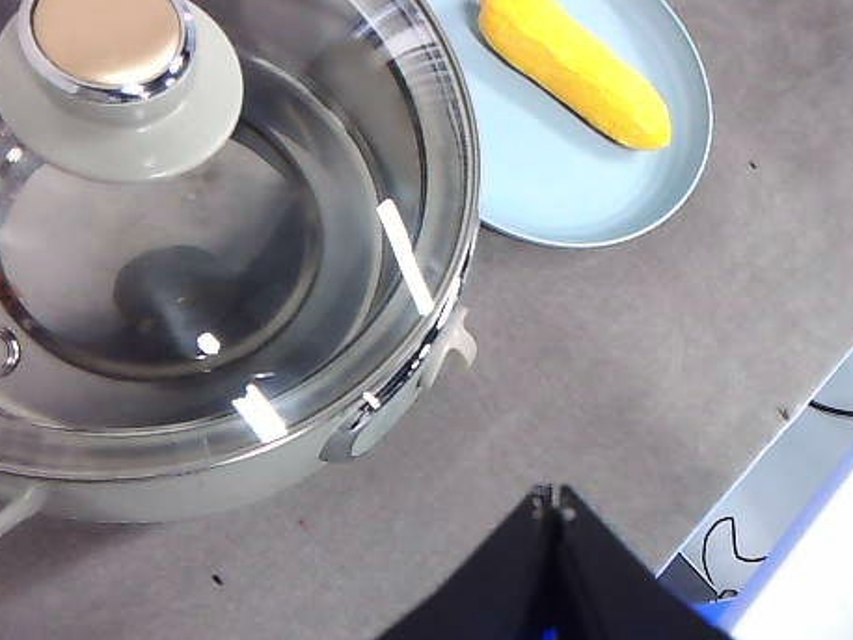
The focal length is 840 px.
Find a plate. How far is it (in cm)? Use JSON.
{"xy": [539, 175], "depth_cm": 48.3}
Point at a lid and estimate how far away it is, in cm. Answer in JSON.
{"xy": [185, 196], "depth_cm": 36.1}
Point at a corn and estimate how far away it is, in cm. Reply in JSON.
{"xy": [572, 62], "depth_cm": 47.1}
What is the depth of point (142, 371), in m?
0.339
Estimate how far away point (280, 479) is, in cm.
32.1
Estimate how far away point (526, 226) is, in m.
0.473
